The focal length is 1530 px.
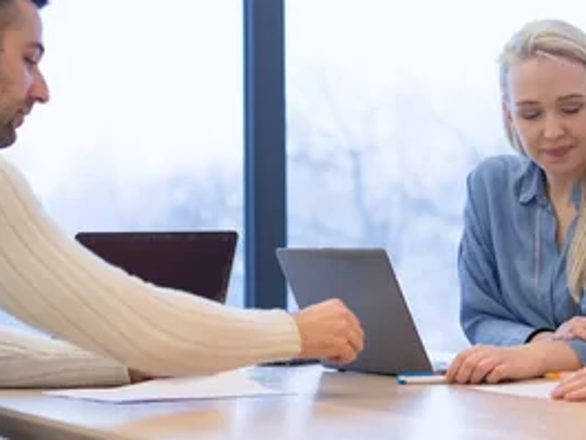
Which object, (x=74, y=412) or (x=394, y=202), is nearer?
(x=74, y=412)

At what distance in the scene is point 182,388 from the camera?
7.56ft

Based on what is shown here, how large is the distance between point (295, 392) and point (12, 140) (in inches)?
24.1

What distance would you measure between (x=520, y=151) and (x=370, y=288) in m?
0.72

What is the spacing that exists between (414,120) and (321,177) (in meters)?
0.39

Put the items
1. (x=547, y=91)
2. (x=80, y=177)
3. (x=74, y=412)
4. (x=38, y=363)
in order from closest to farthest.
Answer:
(x=74, y=412) < (x=38, y=363) < (x=547, y=91) < (x=80, y=177)

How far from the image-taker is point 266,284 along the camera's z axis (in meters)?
4.56

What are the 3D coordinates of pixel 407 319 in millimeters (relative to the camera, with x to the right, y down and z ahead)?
(185, 160, 2461)

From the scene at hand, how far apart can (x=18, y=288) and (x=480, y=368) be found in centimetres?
74

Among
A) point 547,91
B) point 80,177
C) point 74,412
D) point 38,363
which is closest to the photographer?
point 74,412

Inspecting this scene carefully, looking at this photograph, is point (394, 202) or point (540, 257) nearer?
point (540, 257)

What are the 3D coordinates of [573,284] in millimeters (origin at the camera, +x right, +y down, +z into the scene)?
(525, 120, 2838)

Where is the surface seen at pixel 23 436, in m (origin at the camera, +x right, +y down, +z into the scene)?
(-0.36, 0.29, 2.09)

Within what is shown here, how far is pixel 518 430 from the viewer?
172cm

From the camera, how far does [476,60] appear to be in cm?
497

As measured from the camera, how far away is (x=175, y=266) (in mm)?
2752

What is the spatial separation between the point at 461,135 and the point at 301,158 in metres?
0.60

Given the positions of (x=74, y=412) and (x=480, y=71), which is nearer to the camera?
(x=74, y=412)

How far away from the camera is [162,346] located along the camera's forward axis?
81.9 inches

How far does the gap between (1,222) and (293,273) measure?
31.8 inches

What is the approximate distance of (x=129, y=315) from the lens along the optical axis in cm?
206

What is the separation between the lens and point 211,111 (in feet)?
14.9

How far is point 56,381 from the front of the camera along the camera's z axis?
2.44m
